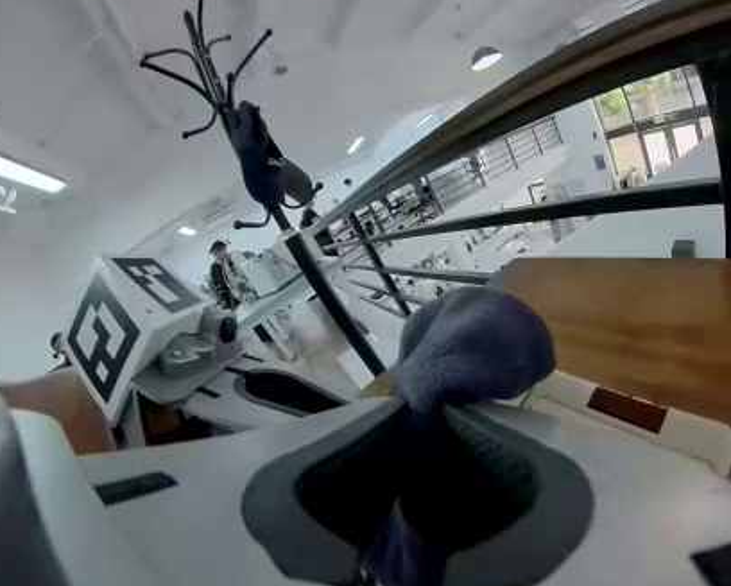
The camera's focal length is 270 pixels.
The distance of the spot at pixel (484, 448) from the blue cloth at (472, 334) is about 0.04 meters.
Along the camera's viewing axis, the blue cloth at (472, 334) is 0.10 meters out.
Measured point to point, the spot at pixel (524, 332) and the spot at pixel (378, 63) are 5.85 meters apart.
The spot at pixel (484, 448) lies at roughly 0.07 meters from the camera.
